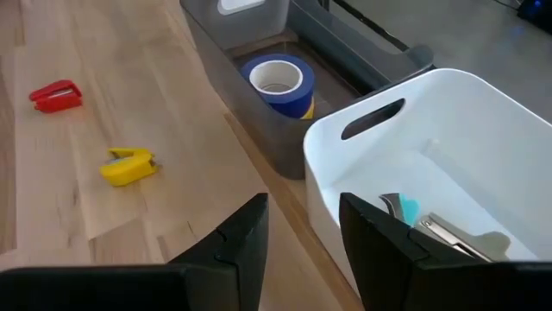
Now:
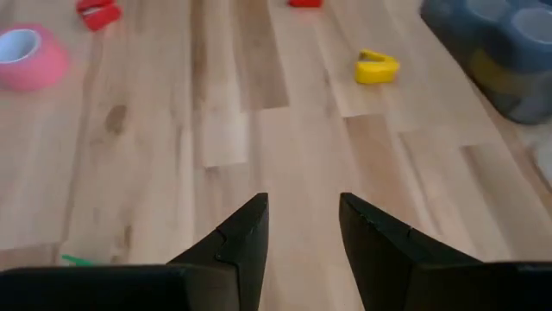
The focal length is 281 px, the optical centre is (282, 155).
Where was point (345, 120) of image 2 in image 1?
[91, 242]
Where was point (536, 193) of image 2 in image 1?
[312, 259]
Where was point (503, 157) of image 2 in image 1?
[277, 226]
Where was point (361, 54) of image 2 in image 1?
[113, 153]
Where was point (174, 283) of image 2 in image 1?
on the gripper
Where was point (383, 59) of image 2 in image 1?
[132, 153]
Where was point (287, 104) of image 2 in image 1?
[14, 248]
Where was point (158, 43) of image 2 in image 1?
out of view
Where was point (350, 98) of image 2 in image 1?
[102, 209]
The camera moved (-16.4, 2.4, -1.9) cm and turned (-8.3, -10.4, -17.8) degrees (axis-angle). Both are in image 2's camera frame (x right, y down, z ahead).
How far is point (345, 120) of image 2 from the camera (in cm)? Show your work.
Same point in image 1: (91, 242)
Lens distortion: small
Corrected for the turn = (91, 242) rotated by (8.3, 10.4, 17.8) degrees = (151, 146)
Parallax in x = 151 − 345 = -194 px
Pixels from centre = 151 − 282 = -131 px
Depth = (focal length × move right − pixels from centre × move ahead) / parallax = (281 × (-16.4) − (-131) × (-1.9)) / (-194) = (-4608.4 − 248.9) / (-194) = -4857.3 / (-194) = 25.0 cm
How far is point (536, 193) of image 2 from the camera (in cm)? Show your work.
Same point in image 1: (312, 259)
Lens distortion: small
Corrected for the turn = (312, 259) rotated by (8.3, 10.4, 17.8) degrees = (335, 229)
Parallax in x = 335 − 536 = -201 px
Pixels from centre = 335 − 282 = 53 px
Depth = (focal length × move right − pixels from centre × move ahead) / parallax = (281 × (-16.4) − 53 × (-1.9)) / (-201) = (-4608.4 − (-100.7)) / (-201) = -4507.7 / (-201) = 22.4 cm
